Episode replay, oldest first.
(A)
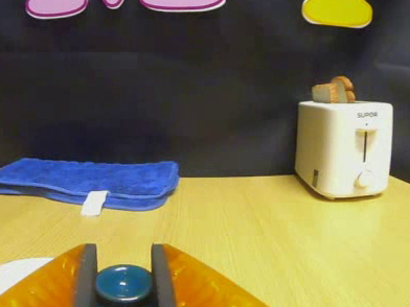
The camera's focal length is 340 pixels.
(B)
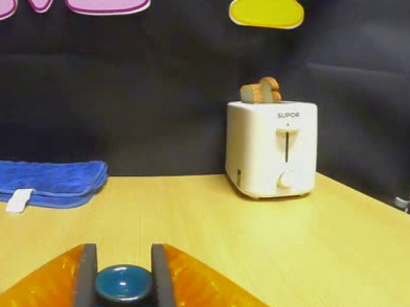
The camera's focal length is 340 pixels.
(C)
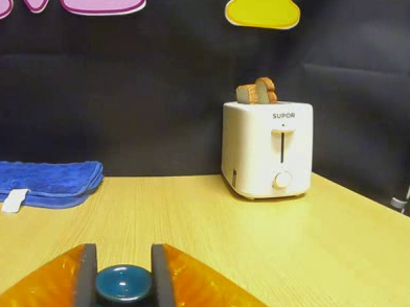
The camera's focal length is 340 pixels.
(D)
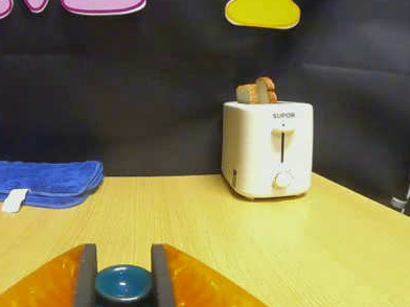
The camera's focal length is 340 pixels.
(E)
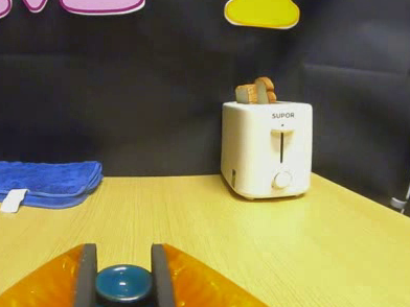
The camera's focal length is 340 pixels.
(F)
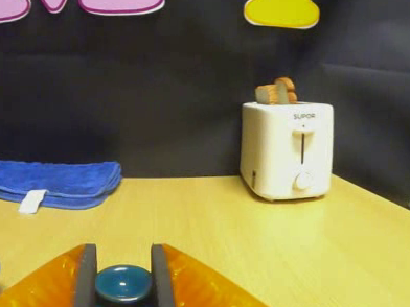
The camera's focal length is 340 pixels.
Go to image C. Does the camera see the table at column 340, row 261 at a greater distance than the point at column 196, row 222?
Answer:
No
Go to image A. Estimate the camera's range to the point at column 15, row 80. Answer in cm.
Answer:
56.8 centimeters
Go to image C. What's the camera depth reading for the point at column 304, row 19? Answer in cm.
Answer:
57.0 centimeters
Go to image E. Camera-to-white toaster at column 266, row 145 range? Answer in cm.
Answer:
47.7 centimeters
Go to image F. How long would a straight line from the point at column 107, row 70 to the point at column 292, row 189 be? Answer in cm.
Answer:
39.4 centimeters
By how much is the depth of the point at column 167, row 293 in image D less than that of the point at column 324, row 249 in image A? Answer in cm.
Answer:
23.8 centimeters
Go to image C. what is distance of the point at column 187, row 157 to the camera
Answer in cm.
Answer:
67.5 centimeters
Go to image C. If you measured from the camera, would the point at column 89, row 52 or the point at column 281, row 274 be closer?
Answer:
The point at column 281, row 274
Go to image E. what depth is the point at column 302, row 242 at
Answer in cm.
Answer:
36.3 centimeters
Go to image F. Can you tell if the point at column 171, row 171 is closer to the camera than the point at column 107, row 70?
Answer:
No
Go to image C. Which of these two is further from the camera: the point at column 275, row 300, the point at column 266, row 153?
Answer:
The point at column 266, row 153
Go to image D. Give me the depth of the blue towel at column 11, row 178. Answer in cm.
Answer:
51.7 centimeters
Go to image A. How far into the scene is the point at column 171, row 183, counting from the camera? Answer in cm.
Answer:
57.7 centimeters
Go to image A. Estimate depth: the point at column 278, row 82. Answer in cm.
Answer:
61.2 centimeters
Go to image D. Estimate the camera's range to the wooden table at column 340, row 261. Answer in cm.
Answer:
30.8 centimeters
